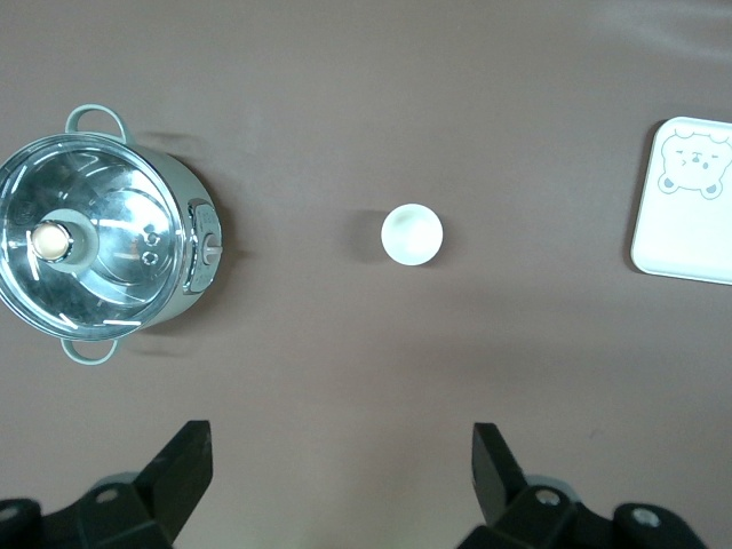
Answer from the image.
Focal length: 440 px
The side-to-side move that centers the gripper on the white cup at (413,228) is 6.7 cm to the right.
Along the gripper's pointing direction, the white cup at (413,228) lies ahead of the fingertips by 43.0 cm.
